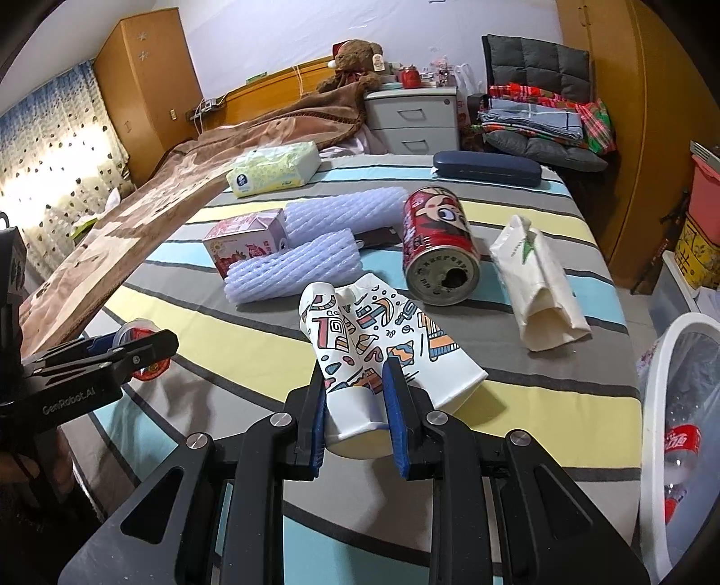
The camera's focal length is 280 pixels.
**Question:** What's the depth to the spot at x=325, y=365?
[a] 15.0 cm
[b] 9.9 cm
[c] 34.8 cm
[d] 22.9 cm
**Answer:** b

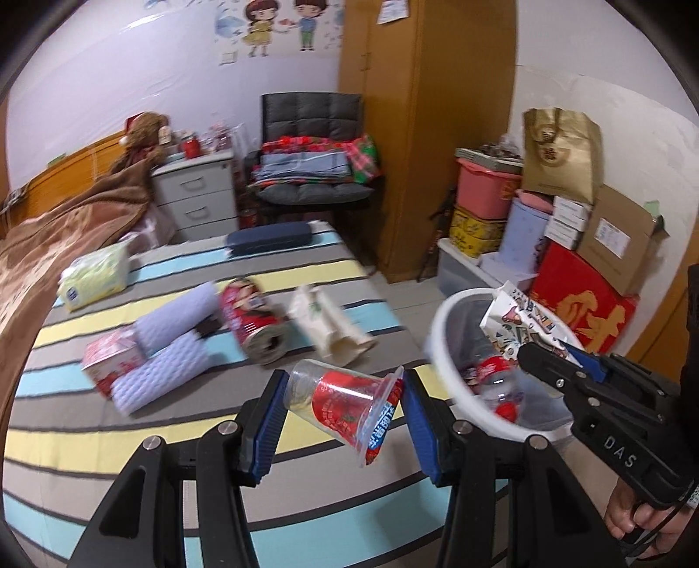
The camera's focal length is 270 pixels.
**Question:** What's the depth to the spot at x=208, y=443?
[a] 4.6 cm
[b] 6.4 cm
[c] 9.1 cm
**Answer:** b

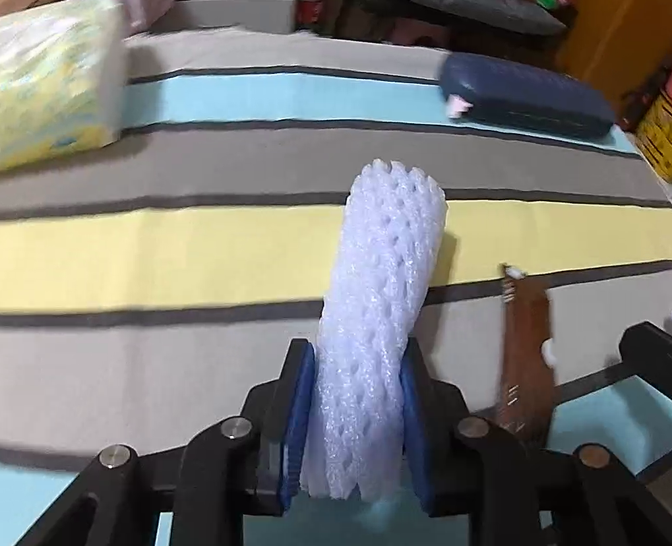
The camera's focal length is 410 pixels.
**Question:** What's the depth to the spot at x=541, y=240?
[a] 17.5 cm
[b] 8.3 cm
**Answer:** a

